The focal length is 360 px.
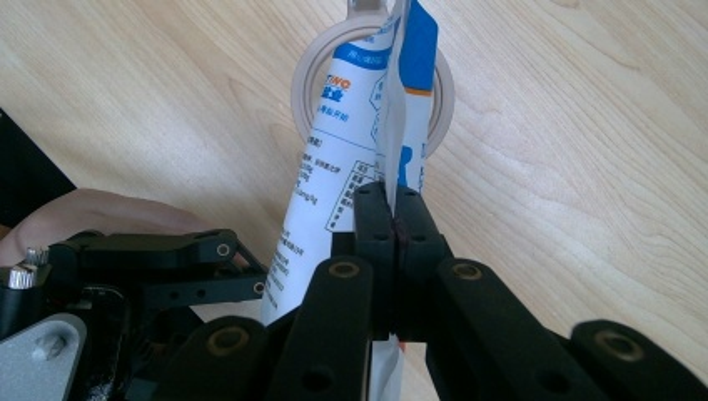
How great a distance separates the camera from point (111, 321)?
0.134m

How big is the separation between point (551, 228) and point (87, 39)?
37.3 centimetres

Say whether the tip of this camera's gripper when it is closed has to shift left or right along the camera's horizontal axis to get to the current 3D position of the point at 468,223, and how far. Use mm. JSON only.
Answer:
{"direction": "right", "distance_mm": 76}

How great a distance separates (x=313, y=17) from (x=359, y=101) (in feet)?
0.578

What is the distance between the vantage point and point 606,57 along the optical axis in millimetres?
264

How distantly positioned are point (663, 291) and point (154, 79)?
1.347ft

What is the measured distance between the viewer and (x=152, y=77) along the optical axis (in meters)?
0.268

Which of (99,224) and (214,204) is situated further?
(214,204)

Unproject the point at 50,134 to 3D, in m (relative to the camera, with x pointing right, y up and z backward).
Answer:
(-0.227, 0.049, -0.270)

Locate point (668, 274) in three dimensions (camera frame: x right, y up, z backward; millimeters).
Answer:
(235, -55, -268)

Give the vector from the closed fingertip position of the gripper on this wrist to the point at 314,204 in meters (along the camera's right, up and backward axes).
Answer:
(-0.023, 0.005, -0.025)

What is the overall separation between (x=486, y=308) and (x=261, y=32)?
265 millimetres

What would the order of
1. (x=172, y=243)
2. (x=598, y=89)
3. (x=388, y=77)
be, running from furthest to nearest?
(x=598, y=89) > (x=172, y=243) > (x=388, y=77)

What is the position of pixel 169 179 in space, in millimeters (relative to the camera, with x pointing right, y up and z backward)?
(-137, 15, -270)

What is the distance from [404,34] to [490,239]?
201 millimetres

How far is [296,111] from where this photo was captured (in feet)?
0.578

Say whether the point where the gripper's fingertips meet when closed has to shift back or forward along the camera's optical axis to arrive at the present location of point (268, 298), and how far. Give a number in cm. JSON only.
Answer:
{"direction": "forward", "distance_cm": 4.0}

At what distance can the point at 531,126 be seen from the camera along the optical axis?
26.6 centimetres

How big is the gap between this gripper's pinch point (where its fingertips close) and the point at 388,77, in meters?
0.046

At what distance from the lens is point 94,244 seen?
0.137 m

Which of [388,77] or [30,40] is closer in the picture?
[388,77]

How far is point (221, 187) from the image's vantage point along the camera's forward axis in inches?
10.62

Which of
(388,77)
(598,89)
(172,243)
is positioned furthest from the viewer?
(598,89)

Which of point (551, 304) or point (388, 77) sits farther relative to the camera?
point (551, 304)

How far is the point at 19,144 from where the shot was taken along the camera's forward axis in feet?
0.901

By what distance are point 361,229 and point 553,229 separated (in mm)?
235

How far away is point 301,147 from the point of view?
268 millimetres
